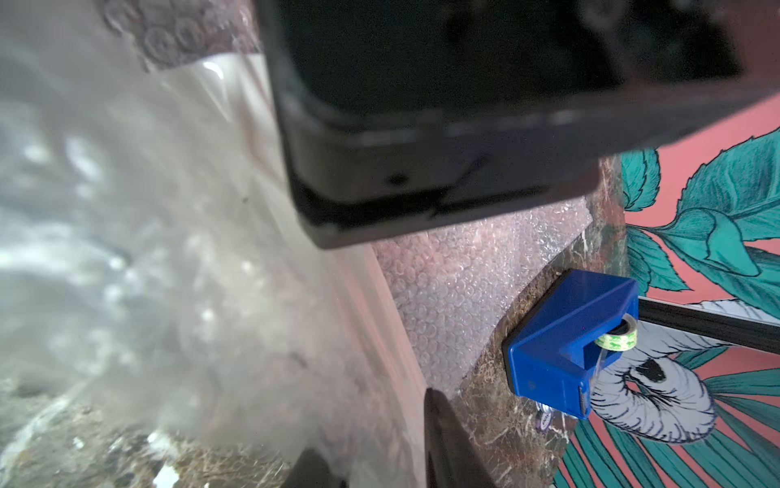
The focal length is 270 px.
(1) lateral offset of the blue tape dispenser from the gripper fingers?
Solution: 0.165 metres to the right
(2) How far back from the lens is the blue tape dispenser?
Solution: about 0.246 metres
